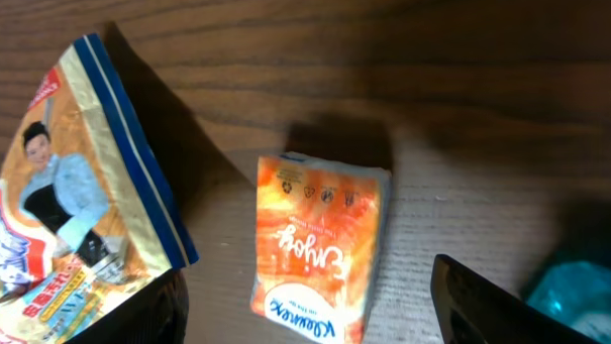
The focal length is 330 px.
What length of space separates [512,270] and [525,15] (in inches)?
3.78

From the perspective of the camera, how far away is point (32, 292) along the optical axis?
184 mm

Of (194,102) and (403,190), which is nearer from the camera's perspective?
(403,190)

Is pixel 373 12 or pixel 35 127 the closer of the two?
pixel 373 12

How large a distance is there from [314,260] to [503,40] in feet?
0.350

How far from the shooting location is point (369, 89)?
0.458ft

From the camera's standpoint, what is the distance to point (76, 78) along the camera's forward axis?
0.530 ft

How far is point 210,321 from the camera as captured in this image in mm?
194

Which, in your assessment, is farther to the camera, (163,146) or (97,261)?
(163,146)

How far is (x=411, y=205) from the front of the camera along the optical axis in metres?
0.141

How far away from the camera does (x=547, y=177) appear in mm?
121

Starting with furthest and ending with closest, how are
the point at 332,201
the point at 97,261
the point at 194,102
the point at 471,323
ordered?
the point at 194,102
the point at 97,261
the point at 332,201
the point at 471,323

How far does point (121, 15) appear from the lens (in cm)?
18.0

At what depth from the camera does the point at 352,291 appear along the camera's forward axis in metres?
0.119

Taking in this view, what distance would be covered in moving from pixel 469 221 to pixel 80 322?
0.224m

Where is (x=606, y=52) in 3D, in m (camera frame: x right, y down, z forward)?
(0.100, -0.040, 0.110)

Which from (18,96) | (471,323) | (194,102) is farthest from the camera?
(18,96)

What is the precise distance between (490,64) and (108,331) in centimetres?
14.2

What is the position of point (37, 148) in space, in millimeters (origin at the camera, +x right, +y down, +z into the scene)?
(-129, -11, 154)

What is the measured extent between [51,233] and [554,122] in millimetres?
210

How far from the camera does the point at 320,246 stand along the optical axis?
12.1 cm

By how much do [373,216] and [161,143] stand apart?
132 millimetres

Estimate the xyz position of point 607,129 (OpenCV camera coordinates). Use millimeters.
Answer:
(103, -14, 113)
